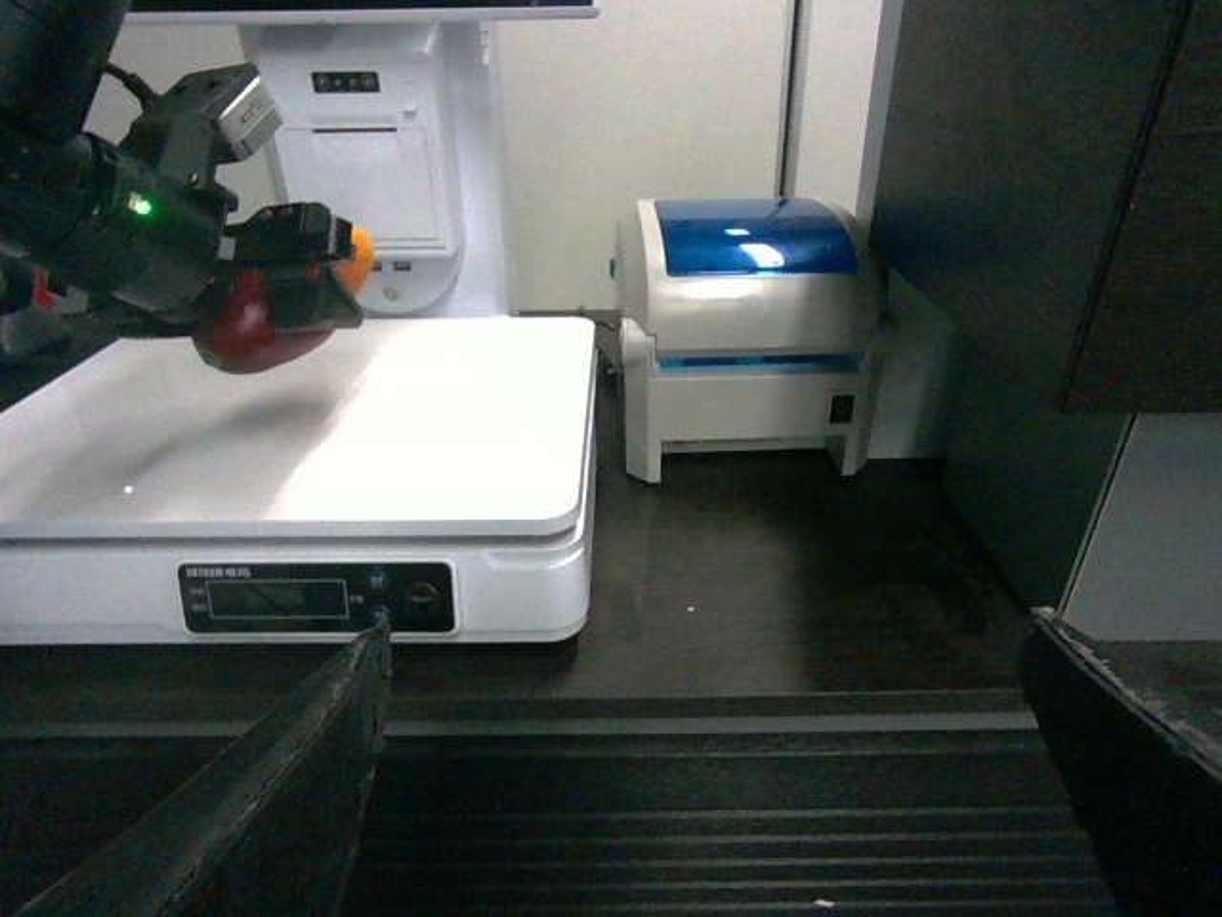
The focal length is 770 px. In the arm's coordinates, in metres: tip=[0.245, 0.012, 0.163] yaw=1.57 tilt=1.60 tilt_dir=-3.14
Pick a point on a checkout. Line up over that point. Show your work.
Checkout: at (726, 841)
Spot straight below the gripper: below the image
Gap right in the image ≈ 0.046 m
Gap up in the image ≈ 0.196 m
Image right, in the arm's axes = (cos(yaw), sin(yaw)) = (cos(1.57), sin(1.57)) = (0.001, 1.000)
Image up, in the arm's axes = (-sin(yaw), cos(yaw)) = (-1.000, 0.001)
Move = gap right * image right + gap up * image up = 0.046 * (0.001, 1.000) + 0.196 * (-1.000, 0.001) = (-0.196, 0.046) m
New position = tip + move = (0.245, 0.012) + (-0.196, 0.046) = (0.049, 0.058) m
Distance to move = sqrt((-0.196)^2 + 0.046^2) = 0.201 m
Lined up already (within 0.02 m)? 0.201 >= 0.02, so no
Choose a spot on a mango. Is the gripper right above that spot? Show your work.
Mango: at (258, 331)
Spot straight below the gripper: below the image
Gap right in the image ≈ -0.184 m
Gap up in the image ≈ 0.264 m
Image right, in the arm's axes = (cos(yaw), sin(yaw)) = (cos(1.57), sin(1.57)) = (0.001, 1.000)
Image up, in the arm's axes = (-sin(yaw), cos(yaw)) = (-1.000, 0.001)
Move = gap right * image right + gap up * image up = -0.184 * (0.001, 1.000) + 0.264 * (-1.000, 0.001) = (-0.264, -0.184) m
New position = tip + move = (0.245, 0.012) + (-0.264, -0.184) = (-0.019, -0.172) m
Distance to move = sqrt((-0.264)^2 + (-0.184)^2) = 0.322 m
Lined up (within 0.02 m)? 0.322 >= 0.02, so no
